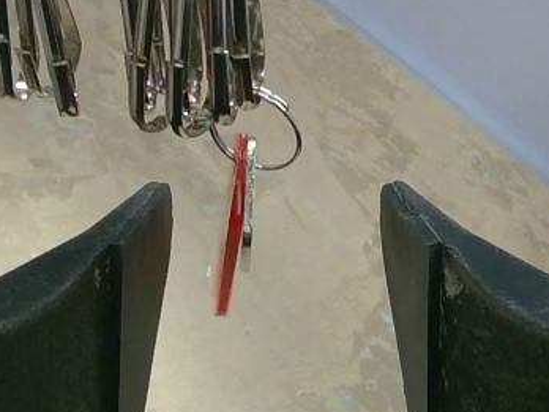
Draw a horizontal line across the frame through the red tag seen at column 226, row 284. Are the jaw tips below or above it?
Above.
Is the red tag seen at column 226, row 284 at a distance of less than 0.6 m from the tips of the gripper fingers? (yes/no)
Yes.
